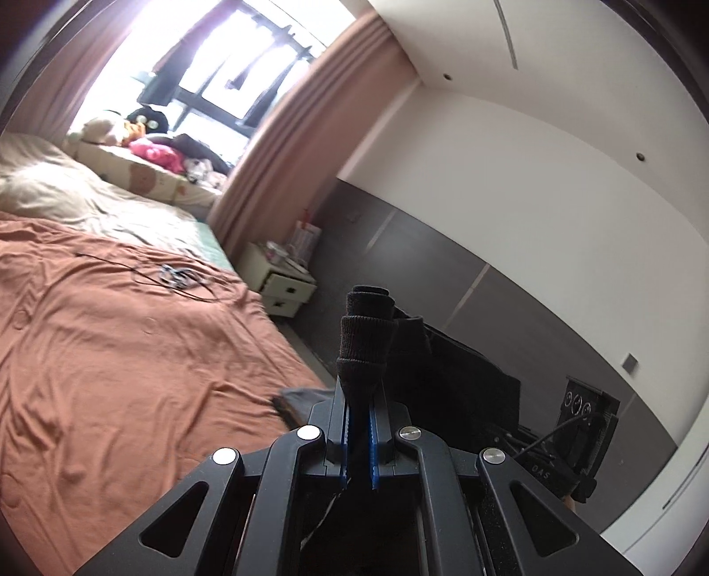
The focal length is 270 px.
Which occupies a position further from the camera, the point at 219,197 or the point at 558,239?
the point at 219,197

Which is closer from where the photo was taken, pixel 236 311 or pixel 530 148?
pixel 236 311

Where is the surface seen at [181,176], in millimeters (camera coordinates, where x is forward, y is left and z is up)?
(1250, 1035, 784)

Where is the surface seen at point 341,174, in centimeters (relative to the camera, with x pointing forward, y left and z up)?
(191.3, 10.3, 101.7)

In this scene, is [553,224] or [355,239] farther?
[355,239]

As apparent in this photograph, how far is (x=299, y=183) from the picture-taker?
65.40 inches

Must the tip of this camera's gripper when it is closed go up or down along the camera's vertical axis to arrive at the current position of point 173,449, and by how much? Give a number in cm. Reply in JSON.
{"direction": "down", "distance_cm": 21.0}

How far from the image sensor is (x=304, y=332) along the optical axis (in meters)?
1.886

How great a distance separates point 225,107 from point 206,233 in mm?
1066

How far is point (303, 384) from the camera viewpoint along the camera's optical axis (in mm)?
780

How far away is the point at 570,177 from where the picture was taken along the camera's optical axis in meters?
1.069

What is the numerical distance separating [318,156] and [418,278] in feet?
3.443

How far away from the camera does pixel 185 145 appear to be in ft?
4.121

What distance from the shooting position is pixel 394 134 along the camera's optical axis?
172.0 cm

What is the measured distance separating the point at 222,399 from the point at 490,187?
1.621m

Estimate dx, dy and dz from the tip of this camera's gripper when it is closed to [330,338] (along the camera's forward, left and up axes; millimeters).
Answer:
(1644, 157, -167)

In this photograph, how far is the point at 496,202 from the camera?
1311 millimetres

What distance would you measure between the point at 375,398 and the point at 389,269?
5.120ft

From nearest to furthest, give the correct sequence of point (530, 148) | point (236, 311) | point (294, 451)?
1. point (294, 451)
2. point (236, 311)
3. point (530, 148)

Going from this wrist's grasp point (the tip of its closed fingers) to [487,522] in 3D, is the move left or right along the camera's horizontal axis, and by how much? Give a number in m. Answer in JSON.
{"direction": "right", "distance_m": 0.035}

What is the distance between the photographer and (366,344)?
97 millimetres

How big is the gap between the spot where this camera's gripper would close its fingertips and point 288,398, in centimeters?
53.2

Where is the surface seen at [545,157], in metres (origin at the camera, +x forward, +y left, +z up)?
(1.156, -1.146, 0.898)

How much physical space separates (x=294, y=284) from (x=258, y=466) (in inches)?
66.29

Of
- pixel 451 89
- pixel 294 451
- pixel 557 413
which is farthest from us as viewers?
pixel 451 89

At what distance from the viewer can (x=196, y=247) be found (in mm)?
1056

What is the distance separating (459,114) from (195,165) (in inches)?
71.19
